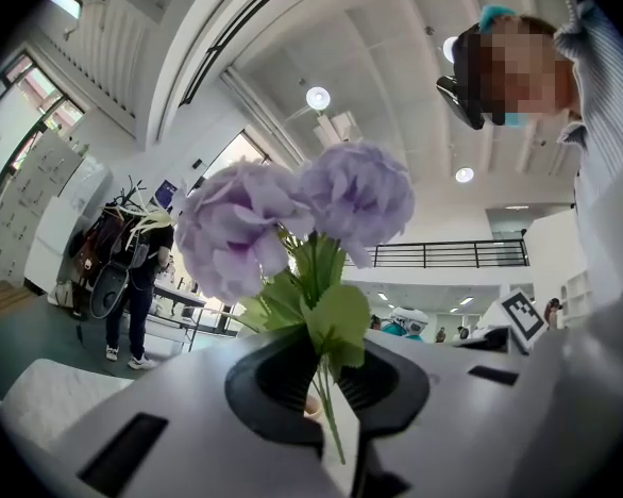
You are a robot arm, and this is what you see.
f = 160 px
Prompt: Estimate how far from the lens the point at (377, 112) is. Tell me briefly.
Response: The distance from the camera to the point at (377, 112) is 355 centimeters.

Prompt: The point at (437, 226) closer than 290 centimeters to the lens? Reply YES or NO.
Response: NO

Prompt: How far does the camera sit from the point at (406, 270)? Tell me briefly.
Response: The point at (406, 270) lies at roughly 443 centimeters from the camera.

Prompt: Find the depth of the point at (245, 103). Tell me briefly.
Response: The depth of the point at (245, 103) is 289 centimeters.

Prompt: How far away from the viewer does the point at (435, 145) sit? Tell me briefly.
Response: The camera is separated from the point at (435, 145) by 382 centimeters.

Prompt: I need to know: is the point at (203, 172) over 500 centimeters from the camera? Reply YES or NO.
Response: NO

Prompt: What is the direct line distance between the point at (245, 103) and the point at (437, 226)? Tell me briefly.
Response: Measured point to point, the point at (245, 103) and the point at (437, 226) are 659 centimeters apart.

